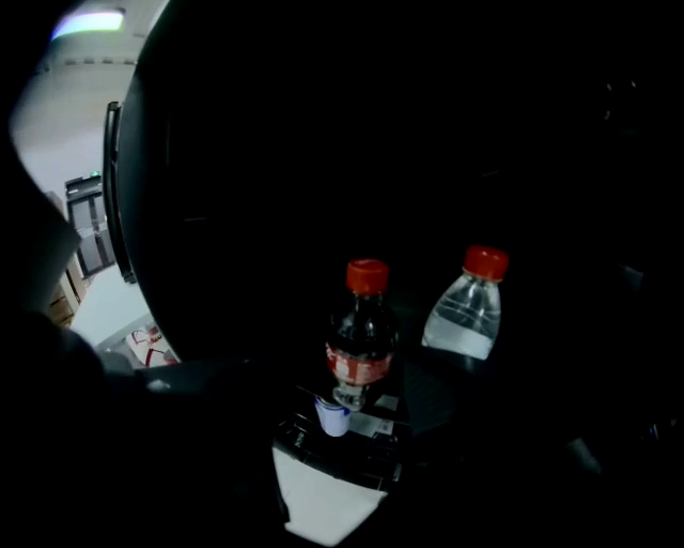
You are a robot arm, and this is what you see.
[request] How far does point (382, 353) lie from the point of view of this shot in cm? Round it. Number only.
[reply] 12
